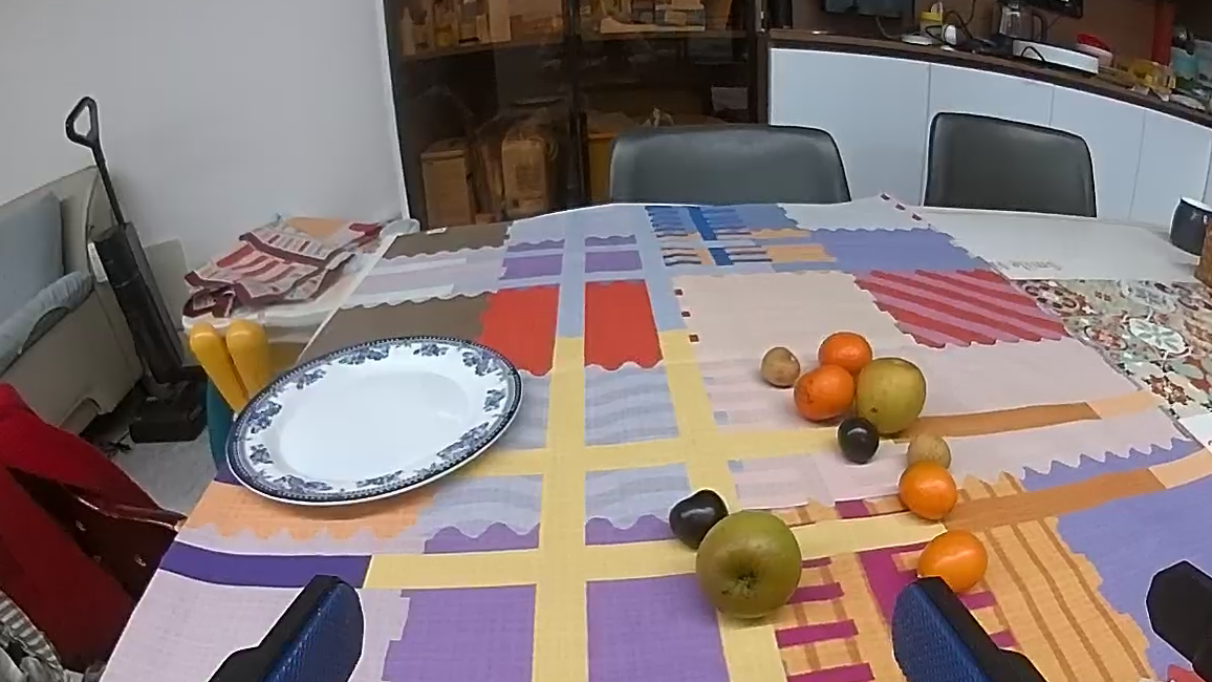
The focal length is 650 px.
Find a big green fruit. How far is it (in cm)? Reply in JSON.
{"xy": [748, 558], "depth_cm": 26.7}
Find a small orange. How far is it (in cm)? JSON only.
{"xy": [823, 392], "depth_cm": 39.6}
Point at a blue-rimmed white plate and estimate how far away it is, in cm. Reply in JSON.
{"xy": [369, 421], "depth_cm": 43.4}
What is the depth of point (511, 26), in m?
1.289
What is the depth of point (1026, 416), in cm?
40.8
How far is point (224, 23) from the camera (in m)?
1.337
